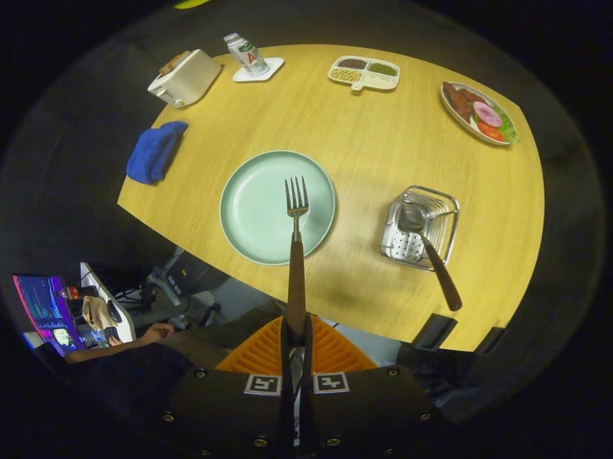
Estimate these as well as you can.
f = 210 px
Need the closer of the spoon at (x=427, y=246) and the round wooden table at (x=364, y=153) to the camera. the spoon
The pale green plate at (x=255, y=210) or the spot at pixel (x=354, y=333): which one is nearer the camera? the pale green plate at (x=255, y=210)
What is the true 3D distance from the spot at pixel (x=354, y=333) to the pale green plate at (x=255, y=210)? 1.008 meters
So is the spot at pixel (x=401, y=333) further from the camera than 0.1 meters, would you say? yes
distance camera the blue cloth at (x=154, y=152) 0.389 meters
Judging by depth only, is the spot at pixel (x=231, y=196) nearer to the viewer than the spot at pixel (x=205, y=264)? yes
